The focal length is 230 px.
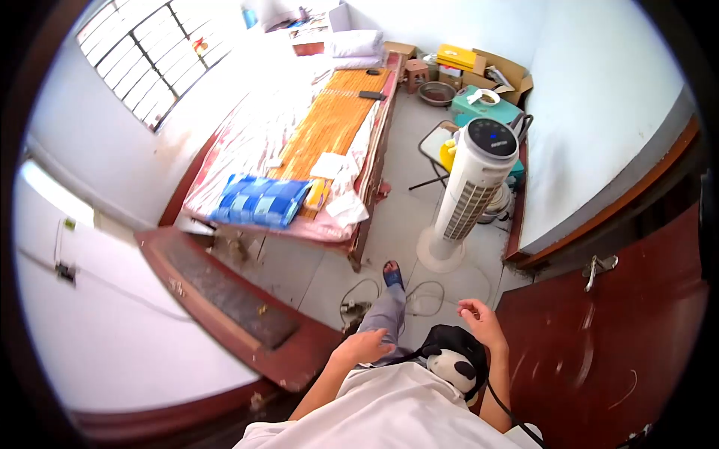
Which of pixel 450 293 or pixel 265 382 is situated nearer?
pixel 265 382

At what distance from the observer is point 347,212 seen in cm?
113.5

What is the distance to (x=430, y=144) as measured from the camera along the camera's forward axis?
1232 mm

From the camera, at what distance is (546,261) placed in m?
1.166

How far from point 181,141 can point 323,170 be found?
6.009 ft

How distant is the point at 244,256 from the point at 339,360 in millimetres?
1546

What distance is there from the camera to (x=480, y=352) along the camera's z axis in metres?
0.474

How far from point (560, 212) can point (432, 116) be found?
1520 millimetres

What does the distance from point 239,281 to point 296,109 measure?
1.290 meters

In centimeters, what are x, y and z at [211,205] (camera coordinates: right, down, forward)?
(-100.7, -14.7, 126.4)

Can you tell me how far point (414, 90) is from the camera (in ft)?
6.444

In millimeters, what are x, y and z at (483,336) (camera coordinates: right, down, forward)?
(244, 225, 393)

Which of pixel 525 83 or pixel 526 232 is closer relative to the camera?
pixel 526 232

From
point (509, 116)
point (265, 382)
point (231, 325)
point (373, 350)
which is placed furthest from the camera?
point (509, 116)

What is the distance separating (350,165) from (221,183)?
0.935m

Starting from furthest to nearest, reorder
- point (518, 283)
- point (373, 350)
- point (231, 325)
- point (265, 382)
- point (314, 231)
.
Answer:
point (518, 283), point (314, 231), point (231, 325), point (265, 382), point (373, 350)

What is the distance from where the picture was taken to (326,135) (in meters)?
1.412

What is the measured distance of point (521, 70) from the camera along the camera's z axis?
1.566m

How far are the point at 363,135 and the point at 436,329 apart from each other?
117.3cm

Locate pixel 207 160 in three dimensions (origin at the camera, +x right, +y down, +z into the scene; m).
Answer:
(-1.333, -0.570, 1.556)

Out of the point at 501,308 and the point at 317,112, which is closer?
the point at 501,308

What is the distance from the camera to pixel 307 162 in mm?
1365

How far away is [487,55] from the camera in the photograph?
162.0 cm
